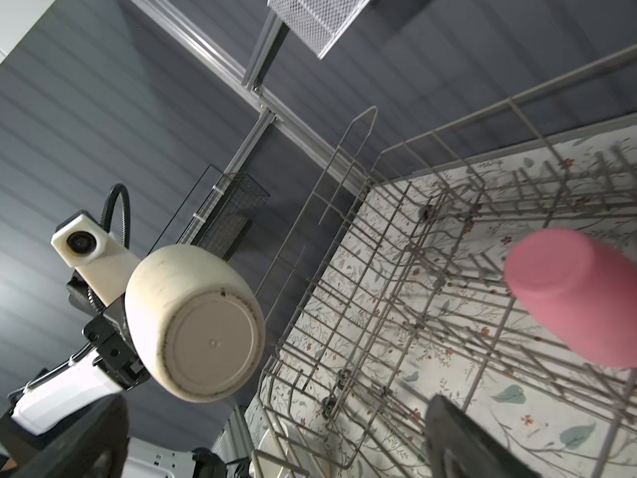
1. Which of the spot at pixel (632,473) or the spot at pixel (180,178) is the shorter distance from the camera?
The spot at pixel (632,473).
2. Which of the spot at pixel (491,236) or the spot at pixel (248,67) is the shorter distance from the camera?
The spot at pixel (491,236).
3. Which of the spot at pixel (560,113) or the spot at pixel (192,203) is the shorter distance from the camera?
The spot at pixel (560,113).
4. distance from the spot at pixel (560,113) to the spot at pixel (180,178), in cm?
~78.9 cm.
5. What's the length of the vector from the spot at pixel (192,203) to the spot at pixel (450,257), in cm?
~63.6 cm.
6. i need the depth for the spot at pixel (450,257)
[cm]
~49.2 cm.
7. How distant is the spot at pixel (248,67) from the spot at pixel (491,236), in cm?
~66.0 cm.
